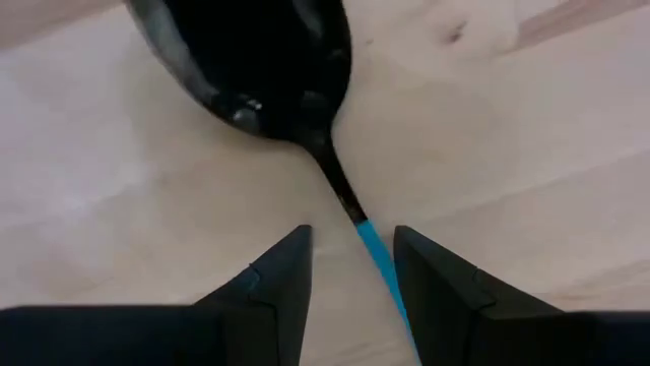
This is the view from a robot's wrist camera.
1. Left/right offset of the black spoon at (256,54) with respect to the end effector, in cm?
2.6 cm left
